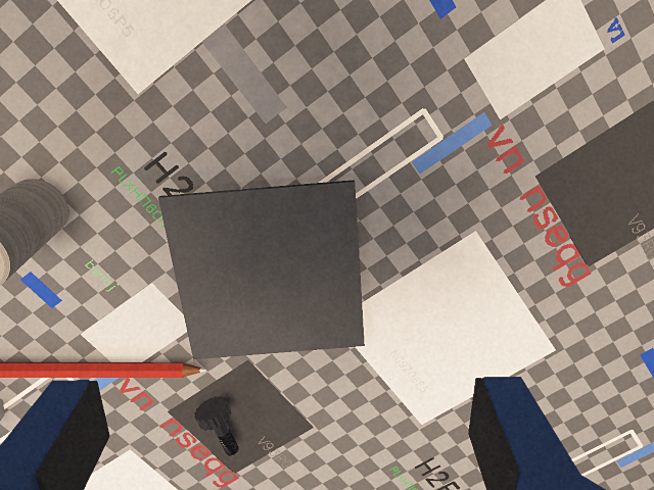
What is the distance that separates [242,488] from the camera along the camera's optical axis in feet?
1.13

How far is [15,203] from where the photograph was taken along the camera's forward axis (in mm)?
231

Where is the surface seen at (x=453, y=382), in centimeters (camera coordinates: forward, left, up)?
(31.3, -7.2, -7.8)

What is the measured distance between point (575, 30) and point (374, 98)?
3.56 inches

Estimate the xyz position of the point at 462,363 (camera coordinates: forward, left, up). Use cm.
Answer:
(30.8, -7.6, -6.7)

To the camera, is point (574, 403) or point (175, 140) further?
point (574, 403)

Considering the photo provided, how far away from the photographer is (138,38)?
234 millimetres

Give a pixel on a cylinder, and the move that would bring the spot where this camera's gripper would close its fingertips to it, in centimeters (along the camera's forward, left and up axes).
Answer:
[28,222], offset (9.5, 11.5, 4.9)

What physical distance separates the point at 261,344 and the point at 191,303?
0.142 ft

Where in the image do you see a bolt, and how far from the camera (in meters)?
(216, 420), 0.298 meters

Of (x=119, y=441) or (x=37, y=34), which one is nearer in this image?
(x=37, y=34)

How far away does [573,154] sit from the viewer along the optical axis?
0.853ft

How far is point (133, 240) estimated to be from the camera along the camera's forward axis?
27.2 cm

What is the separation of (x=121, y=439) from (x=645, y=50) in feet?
1.11

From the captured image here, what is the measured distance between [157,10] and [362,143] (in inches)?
4.08

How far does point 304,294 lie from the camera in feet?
0.93

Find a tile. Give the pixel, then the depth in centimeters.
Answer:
(267, 268), 27.8 centimeters

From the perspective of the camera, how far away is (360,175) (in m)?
0.26

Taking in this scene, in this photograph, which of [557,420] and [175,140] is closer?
[175,140]

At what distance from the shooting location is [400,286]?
287 millimetres

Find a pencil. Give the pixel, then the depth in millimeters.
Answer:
(97,370), 295 millimeters
